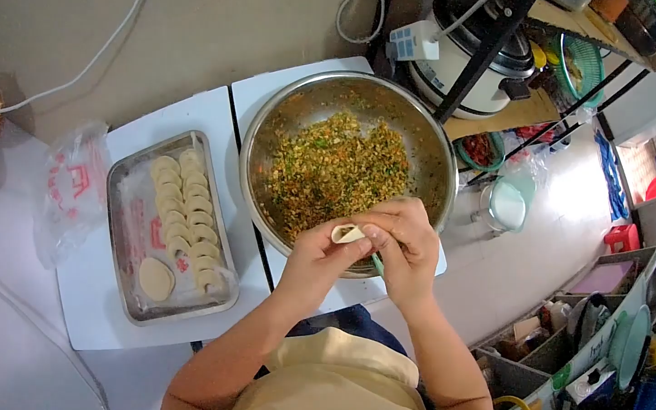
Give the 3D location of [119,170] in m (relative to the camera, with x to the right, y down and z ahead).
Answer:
(-0.456, -0.077, 0.486)

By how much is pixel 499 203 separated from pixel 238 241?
4.203 ft

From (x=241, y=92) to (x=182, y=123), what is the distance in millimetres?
154

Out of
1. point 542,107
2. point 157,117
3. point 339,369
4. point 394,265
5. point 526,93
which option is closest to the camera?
point 394,265

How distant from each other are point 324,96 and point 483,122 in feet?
1.317

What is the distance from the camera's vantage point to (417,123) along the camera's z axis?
487mm

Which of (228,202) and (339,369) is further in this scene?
(228,202)

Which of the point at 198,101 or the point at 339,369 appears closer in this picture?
the point at 339,369

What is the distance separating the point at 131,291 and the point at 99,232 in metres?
0.145

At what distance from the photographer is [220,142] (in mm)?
547

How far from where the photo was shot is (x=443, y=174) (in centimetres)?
46.2

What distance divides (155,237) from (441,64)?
0.671 meters

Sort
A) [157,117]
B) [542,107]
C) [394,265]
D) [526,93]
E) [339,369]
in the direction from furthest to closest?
1. [542,107]
2. [157,117]
3. [526,93]
4. [339,369]
5. [394,265]

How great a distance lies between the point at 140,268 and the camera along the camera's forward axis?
464 millimetres

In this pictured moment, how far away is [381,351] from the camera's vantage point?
396mm

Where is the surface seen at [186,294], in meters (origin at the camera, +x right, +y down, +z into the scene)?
(-0.270, 0.172, 0.468)

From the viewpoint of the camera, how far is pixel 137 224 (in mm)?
489

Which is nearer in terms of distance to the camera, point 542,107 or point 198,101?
point 198,101

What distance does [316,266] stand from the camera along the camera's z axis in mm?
272

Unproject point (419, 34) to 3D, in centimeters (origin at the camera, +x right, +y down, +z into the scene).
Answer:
(16.1, -29.7, 40.2)

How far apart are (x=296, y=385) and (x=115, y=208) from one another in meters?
0.507

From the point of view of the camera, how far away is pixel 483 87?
18.57 inches

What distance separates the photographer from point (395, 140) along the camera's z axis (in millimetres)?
533
